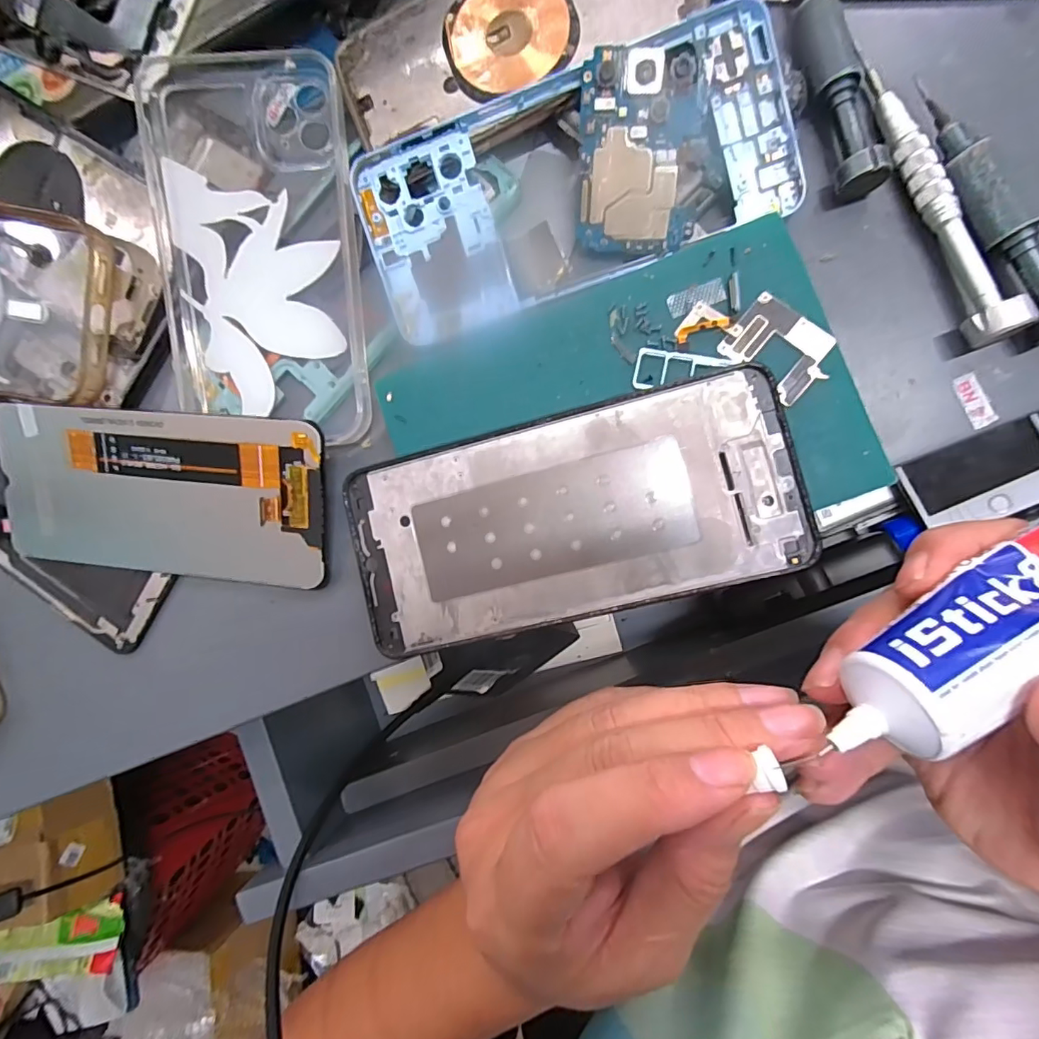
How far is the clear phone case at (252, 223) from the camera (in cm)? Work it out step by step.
Opposite edges: (279, 49), (329, 444)
True size ≈ 16.7 cm
Size in the image = √((329 - 279)² + (444 - 49)²) = 398 px
Focal length ≈ 510 px
Depth = focal length × true size / size in the image = 510 × 16.7 / 398 = 21.4 cm
